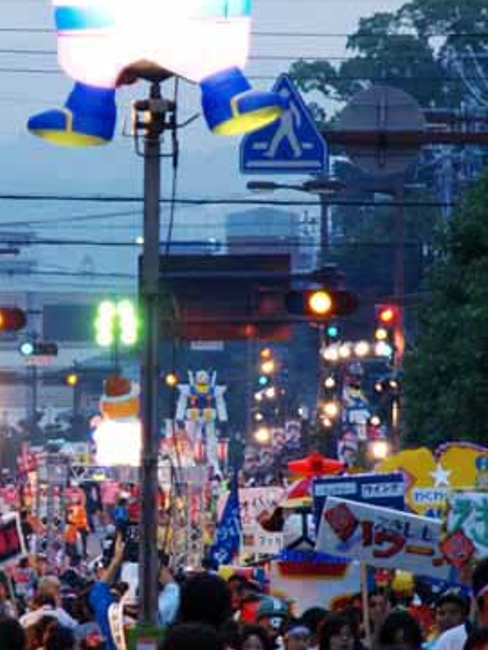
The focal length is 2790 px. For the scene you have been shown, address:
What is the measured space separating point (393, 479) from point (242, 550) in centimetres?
1378

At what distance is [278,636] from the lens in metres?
24.1

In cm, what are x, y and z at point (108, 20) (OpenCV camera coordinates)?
(-71, -159, 1465)

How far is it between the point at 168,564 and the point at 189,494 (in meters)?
14.0

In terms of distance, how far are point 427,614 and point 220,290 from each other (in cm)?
1720

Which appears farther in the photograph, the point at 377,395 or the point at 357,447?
the point at 357,447

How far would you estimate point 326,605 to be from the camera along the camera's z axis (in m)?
28.4

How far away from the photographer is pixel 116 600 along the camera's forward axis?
84.4 feet

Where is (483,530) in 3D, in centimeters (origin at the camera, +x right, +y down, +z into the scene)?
(191, 164, 2241)

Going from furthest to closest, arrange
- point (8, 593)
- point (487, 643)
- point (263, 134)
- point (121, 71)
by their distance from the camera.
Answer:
point (8, 593), point (263, 134), point (121, 71), point (487, 643)

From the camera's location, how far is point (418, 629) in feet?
50.7

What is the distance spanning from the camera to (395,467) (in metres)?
31.1

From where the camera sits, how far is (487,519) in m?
22.5

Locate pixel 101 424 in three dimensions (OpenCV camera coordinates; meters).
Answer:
(-1.43, 1.00, 28.08)

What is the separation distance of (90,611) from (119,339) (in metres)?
2.90

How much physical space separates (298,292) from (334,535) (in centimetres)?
466

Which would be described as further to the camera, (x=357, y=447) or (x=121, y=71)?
(x=357, y=447)

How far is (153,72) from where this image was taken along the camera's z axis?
14881mm

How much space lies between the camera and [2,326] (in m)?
29.9

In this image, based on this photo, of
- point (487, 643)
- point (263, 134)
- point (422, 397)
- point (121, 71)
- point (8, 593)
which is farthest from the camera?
point (422, 397)

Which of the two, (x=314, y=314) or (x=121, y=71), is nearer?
(x=121, y=71)

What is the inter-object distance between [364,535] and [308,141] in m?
3.52

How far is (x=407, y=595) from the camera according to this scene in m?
31.1
